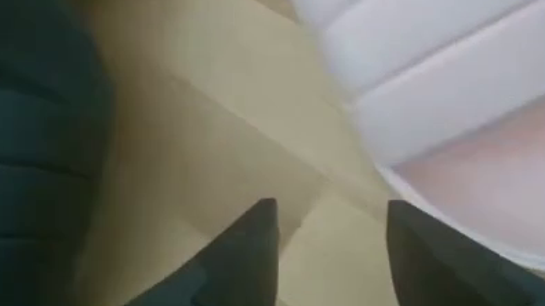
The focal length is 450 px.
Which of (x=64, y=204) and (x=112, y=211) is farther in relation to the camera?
(x=112, y=211)

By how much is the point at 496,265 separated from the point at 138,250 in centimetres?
16.8

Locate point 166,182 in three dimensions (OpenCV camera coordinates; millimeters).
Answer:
(-47, 13, 202)

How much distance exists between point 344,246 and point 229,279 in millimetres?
110

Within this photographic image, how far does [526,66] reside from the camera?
109 millimetres

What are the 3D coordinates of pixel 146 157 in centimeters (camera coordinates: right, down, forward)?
(-5.7, 0.2, 20.8)

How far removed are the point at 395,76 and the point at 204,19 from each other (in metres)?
0.114

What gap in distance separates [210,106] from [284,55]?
0.041 m

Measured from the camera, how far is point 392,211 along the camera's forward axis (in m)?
0.091

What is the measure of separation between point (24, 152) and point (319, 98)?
10.8 cm

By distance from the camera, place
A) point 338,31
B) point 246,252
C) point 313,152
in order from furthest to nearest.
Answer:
point 313,152, point 338,31, point 246,252

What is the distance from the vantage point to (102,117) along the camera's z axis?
0.578 feet

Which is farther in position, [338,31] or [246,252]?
[338,31]

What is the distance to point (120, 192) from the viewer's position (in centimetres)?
21.0

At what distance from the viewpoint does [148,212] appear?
0.665ft

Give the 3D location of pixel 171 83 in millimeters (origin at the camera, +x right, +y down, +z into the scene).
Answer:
(-47, -33, 210)

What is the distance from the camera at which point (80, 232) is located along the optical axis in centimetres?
17.2

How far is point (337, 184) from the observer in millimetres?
173

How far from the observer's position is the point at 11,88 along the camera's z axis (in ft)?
0.517

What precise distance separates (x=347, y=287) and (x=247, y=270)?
111 mm

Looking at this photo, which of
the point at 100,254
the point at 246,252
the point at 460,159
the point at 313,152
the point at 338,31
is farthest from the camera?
the point at 100,254

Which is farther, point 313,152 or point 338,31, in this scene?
point 313,152

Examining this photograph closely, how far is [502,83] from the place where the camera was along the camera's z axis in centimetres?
11.2
